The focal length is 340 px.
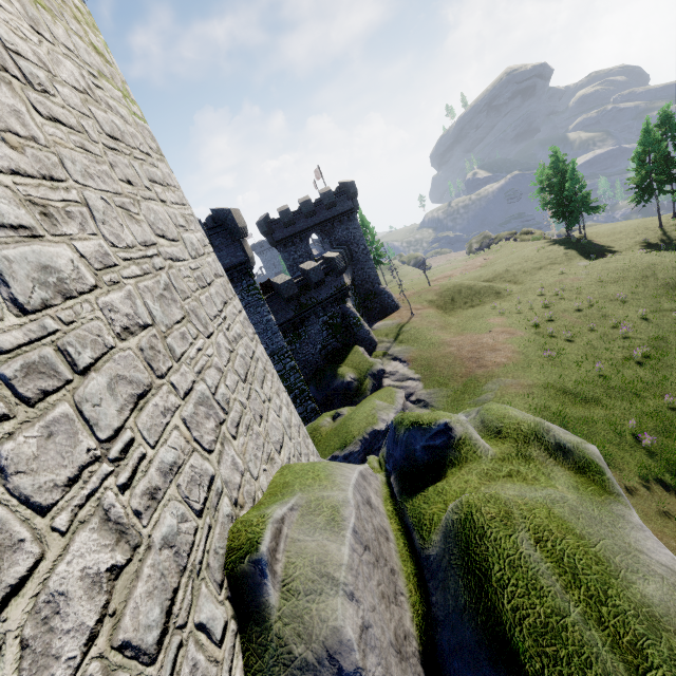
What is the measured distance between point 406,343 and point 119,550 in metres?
31.0

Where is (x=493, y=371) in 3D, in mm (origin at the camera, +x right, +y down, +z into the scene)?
(10465, 2235, 22703)

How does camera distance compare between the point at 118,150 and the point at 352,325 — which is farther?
the point at 352,325

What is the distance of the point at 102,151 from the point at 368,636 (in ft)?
18.3

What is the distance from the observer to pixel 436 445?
16.9ft

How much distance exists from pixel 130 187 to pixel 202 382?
2571 mm

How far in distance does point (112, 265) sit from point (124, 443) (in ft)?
5.46

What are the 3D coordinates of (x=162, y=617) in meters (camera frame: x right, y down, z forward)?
(-1.04, 1.65, 2.00)

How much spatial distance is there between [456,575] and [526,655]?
2.74 feet

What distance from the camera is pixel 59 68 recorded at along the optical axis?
12.0ft

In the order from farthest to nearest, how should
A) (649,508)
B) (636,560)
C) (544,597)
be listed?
(649,508) → (636,560) → (544,597)

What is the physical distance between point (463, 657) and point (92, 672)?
10.1ft

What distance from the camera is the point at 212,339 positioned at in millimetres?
4656

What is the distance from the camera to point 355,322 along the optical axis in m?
32.9

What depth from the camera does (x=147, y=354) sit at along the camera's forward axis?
299 cm

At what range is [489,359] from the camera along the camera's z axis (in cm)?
2416

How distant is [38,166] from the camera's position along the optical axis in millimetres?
2627

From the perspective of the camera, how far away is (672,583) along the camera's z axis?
3391mm

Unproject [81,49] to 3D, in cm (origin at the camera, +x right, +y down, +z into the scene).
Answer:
(-339, -382, 447)

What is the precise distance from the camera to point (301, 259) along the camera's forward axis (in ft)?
130

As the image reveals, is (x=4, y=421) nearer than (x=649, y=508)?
Yes

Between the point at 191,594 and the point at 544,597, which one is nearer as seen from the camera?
the point at 191,594

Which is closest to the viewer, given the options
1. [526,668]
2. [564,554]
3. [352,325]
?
[526,668]
